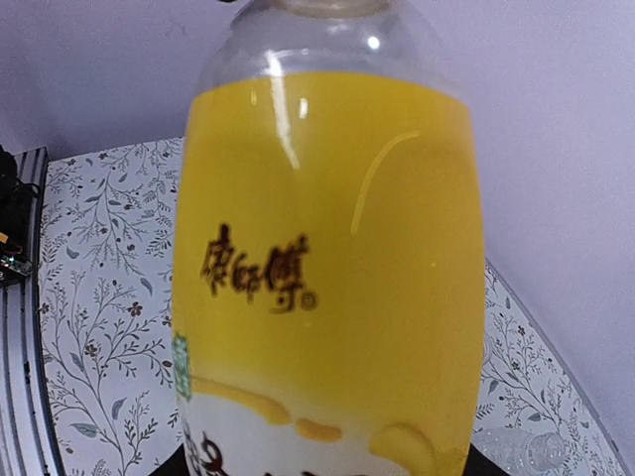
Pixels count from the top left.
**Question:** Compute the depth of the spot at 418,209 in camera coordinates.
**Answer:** It's roughly 5.1 centimetres from the lens.

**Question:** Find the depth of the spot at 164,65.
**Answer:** The camera is 53.0 centimetres from the spot at 164,65.

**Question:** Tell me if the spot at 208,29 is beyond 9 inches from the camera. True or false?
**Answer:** true

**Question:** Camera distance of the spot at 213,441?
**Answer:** Around 4.9 centimetres.

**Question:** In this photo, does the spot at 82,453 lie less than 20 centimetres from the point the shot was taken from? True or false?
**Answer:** false

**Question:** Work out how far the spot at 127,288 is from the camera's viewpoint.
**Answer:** About 38.1 centimetres from the camera.

